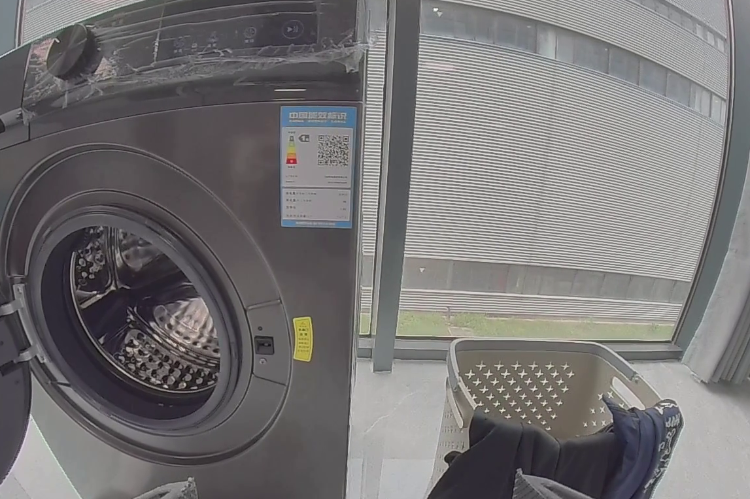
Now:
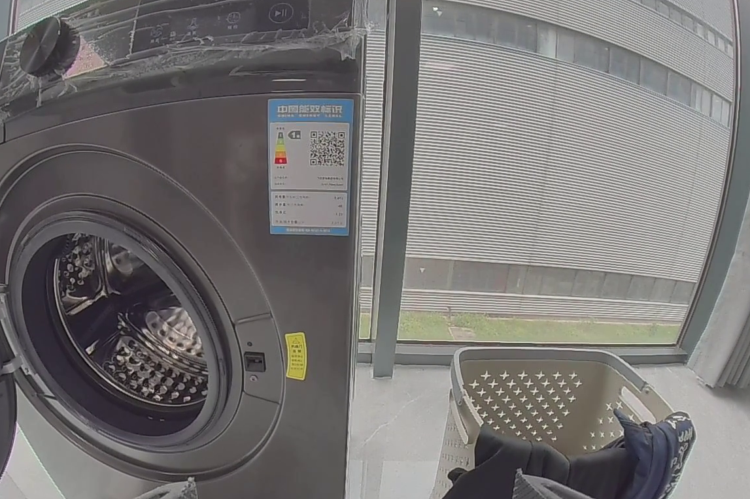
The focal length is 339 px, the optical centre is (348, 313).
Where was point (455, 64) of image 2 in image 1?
[452, 65]
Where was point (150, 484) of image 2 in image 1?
[157, 472]
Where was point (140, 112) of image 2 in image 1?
[163, 116]
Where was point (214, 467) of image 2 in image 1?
[222, 450]
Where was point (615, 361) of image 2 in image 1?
[607, 353]
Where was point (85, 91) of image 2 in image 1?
[110, 94]
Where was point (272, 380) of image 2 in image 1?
[280, 363]
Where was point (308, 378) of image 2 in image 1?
[313, 360]
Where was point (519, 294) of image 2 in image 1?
[515, 291]
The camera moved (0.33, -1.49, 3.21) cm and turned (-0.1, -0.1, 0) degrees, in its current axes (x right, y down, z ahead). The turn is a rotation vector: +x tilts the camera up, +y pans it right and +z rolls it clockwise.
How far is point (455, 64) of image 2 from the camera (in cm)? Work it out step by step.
In image 1: (452, 65)
Lens distortion: too large to triangulate
Depth ≈ 83.3 cm
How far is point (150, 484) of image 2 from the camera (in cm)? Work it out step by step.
In image 1: (157, 472)
Lens distortion: too large to triangulate
Depth ≈ 44.8 cm
